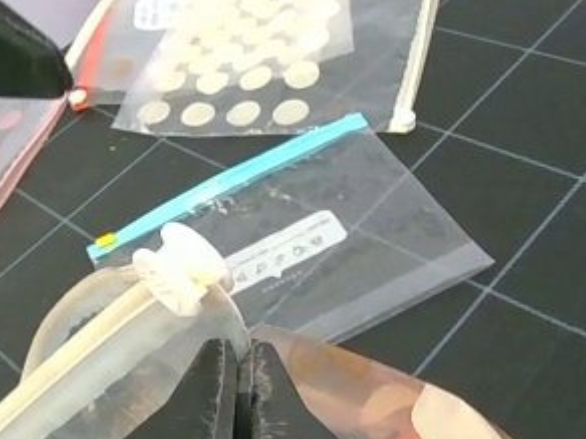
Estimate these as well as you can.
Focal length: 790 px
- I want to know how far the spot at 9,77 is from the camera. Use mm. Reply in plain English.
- The camera is 168mm from the spot at 9,77.
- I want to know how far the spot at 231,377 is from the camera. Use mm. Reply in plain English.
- The camera is 119mm from the spot at 231,377.
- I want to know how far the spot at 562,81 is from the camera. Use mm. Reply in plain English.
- The camera is 588mm from the spot at 562,81.
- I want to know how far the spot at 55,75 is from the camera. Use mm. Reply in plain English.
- The camera is 165mm from the spot at 55,75.
